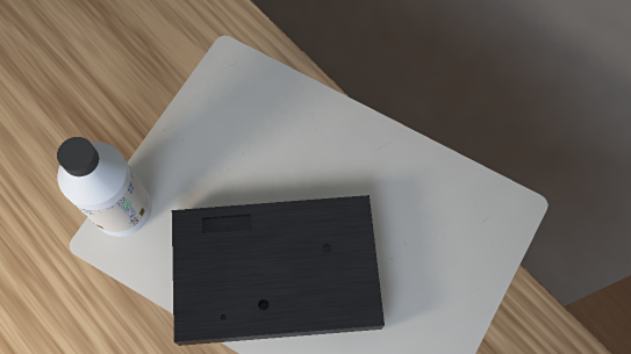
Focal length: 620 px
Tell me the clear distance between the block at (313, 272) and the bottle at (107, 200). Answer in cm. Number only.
2.7
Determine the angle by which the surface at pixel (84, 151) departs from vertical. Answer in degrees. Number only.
90
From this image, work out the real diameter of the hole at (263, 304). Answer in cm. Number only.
1.0
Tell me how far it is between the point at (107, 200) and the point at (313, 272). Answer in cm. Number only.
19.5
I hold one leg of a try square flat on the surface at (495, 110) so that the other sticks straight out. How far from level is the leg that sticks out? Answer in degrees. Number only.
0
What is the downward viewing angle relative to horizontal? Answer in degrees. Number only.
68
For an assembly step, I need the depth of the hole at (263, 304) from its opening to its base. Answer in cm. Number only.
1.7
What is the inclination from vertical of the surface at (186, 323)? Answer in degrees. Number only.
90
